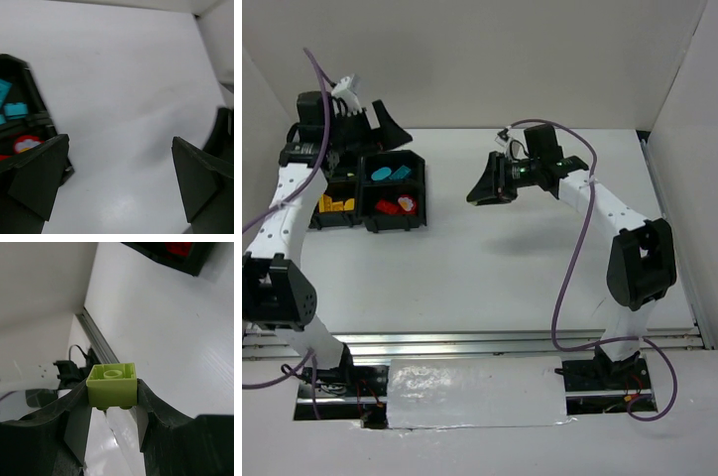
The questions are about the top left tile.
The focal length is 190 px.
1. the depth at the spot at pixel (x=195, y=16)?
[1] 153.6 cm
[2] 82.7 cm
2
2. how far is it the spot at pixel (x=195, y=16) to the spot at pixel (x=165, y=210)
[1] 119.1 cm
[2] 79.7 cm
2
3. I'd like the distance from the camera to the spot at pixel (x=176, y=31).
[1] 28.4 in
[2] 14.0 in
1
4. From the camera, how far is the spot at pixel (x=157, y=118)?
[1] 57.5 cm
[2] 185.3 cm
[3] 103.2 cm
1
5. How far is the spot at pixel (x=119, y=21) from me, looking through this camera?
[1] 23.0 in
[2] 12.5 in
1
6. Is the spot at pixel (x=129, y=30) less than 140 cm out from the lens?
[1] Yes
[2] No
1
